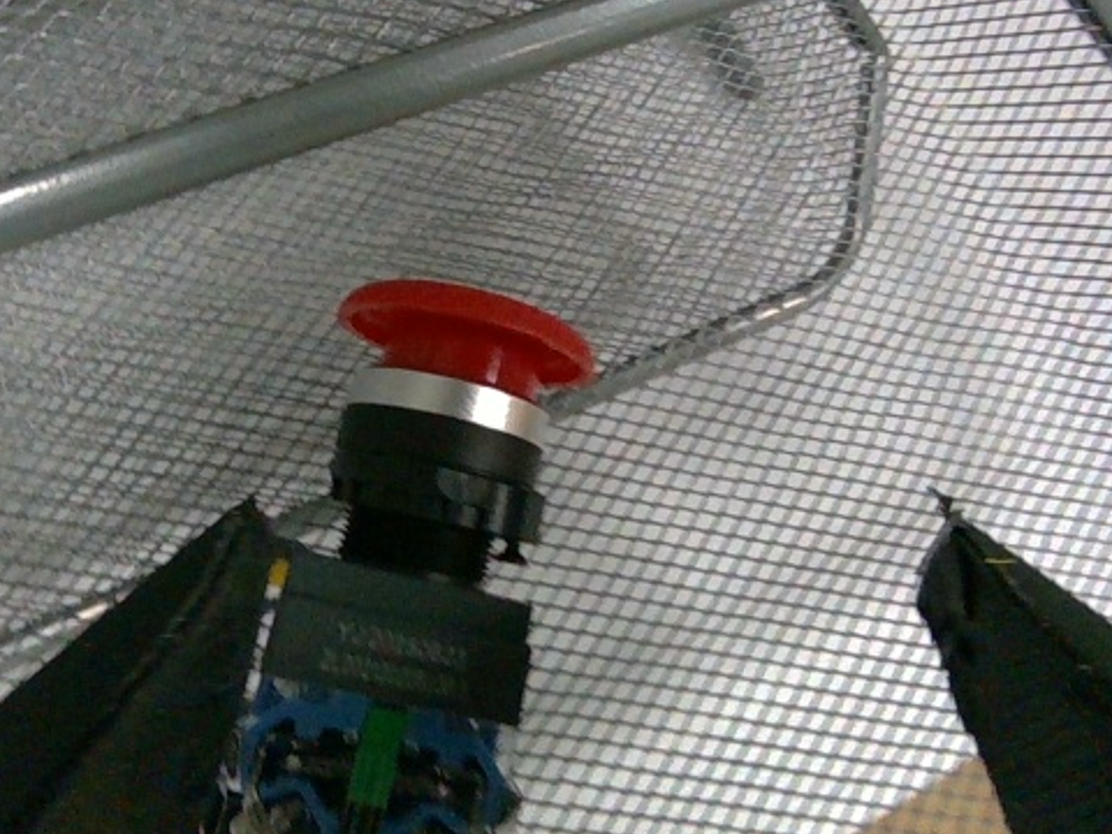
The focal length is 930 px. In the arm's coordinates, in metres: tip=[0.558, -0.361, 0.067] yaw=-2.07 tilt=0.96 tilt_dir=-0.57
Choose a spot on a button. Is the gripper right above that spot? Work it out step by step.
Button: pixel (439, 510)
Going straight down, the gripper lands at: (547, 552)
Gap right in the picture ≈ -0.014 m
Gap up in the picture ≈ 0.004 m
Picture right, in the arm's axes = (cos(yaw), sin(yaw)) = (cos(-2.07), sin(-2.07)) = (-0.479, -0.878)
Picture up, in the arm's axes = (-sin(yaw), cos(yaw)) = (0.878, -0.479)
Move = gap right * picture right + gap up * picture up = -0.014 * (-0.479, -0.878) + 0.004 * (0.878, -0.479) = (0.010, 0.010) m
New position = tip + move = (0.558, -0.361) + (0.010, 0.010) = (0.568, -0.351) m
Length of the move = sqrt(0.010^2 + 0.010^2) = 0.014 m
Lined up (within 0.02 m)? 0.014 < 0.02, so yes
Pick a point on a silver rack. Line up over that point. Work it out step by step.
Silver rack: pixel (457, 47)
Going straight down, the gripper lands at: (547, 552)
Gap right in the picture ≈ -0.016 m
Gap up in the picture ≈ 0.063 m
Picture right, in the arm's axes = (cos(yaw), sin(yaw)) = (cos(-2.07), sin(-2.07)) = (-0.479, -0.878)
Picture up, in the arm's axes = (-sin(yaw), cos(yaw)) = (0.878, -0.479)
Move = gap right * picture right + gap up * picture up = -0.016 * (-0.479, -0.878) + 0.063 * (0.878, -0.479) = (0.063, -0.016) m
New position = tip + move = (0.558, -0.361) + (0.063, -0.016) = (0.621, -0.377) m
Length of the move = sqrt(0.063^2 + (-0.016)^2) = 0.065 m
Lined up before the move (within 0.02 m)? 0.065 >= 0.02, so no
